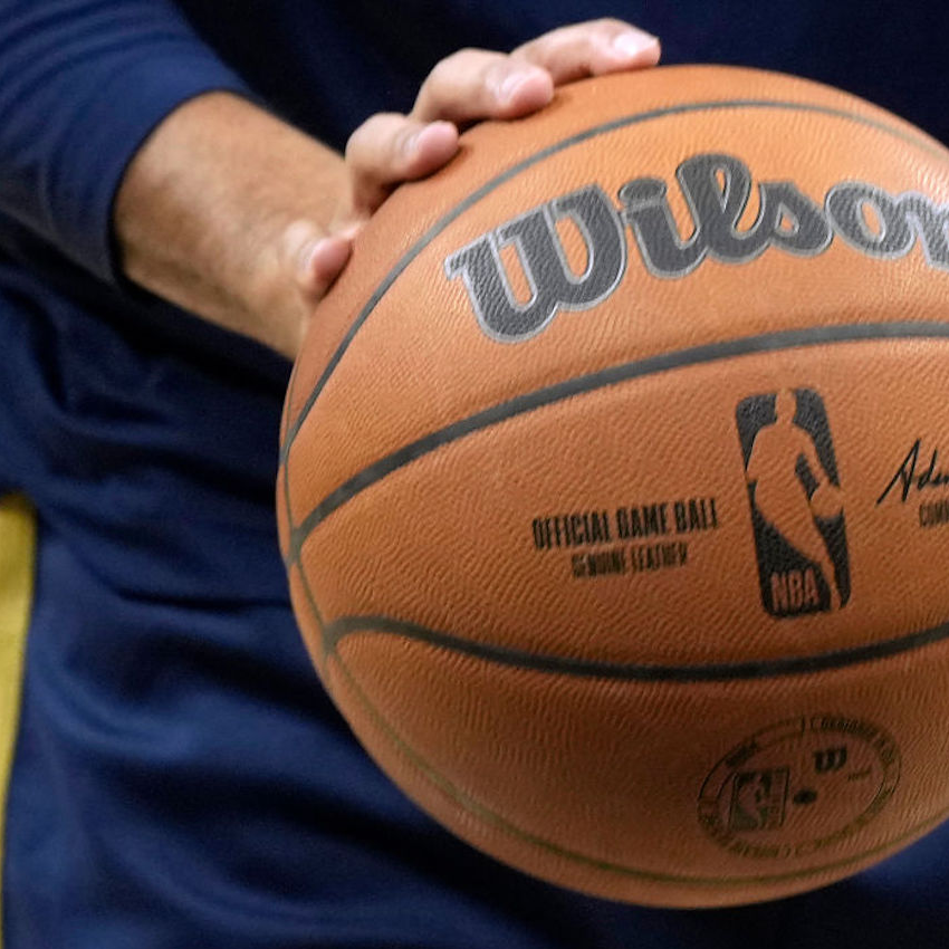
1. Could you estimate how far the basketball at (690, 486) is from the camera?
56.9 centimeters
